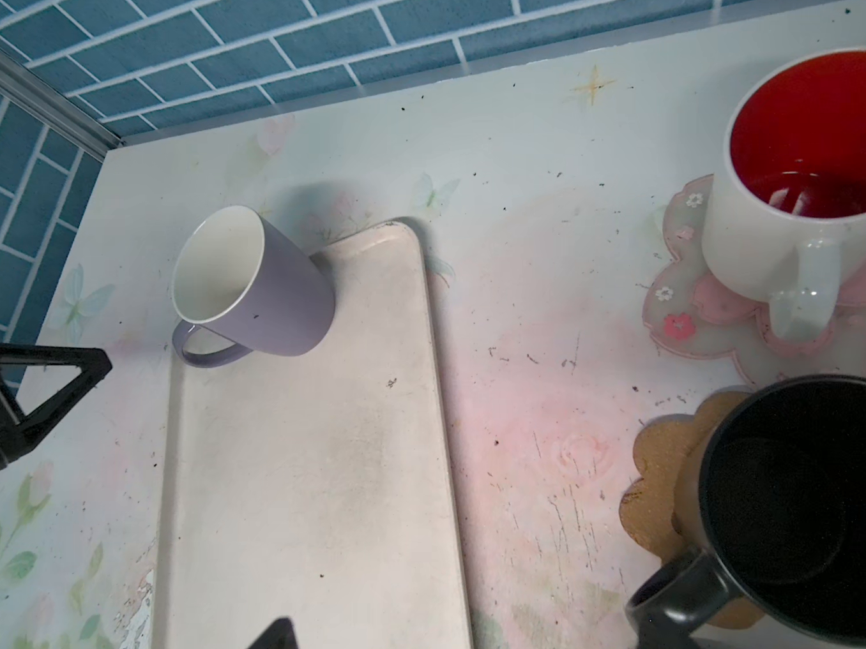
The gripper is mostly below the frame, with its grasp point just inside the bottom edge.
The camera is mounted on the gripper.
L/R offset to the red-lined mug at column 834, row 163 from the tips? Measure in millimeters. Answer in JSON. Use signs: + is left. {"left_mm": -206}
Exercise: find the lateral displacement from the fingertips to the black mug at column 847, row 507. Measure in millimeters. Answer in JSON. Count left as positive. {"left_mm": -189}
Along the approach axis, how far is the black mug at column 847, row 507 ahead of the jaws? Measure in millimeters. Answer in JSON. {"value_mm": 103}
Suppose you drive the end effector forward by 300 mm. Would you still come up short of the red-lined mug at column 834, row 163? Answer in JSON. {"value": false}
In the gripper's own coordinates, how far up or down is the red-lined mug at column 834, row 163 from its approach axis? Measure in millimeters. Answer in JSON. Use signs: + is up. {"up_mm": 85}
